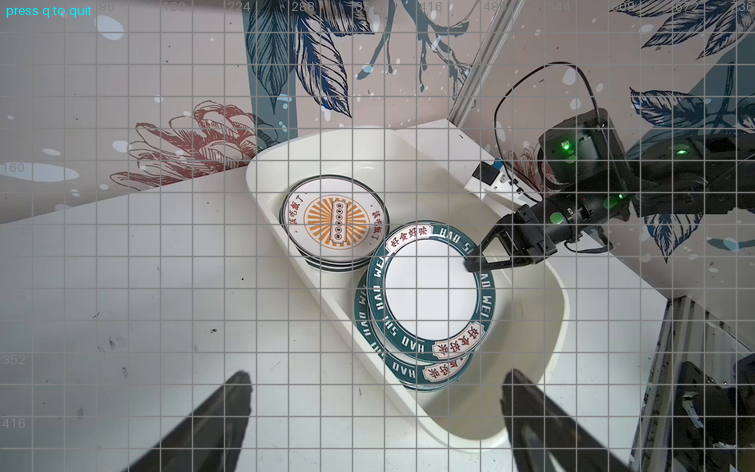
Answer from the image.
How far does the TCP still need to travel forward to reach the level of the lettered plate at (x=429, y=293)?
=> About 9.0 in
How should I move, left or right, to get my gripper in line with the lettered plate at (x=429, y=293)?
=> Right
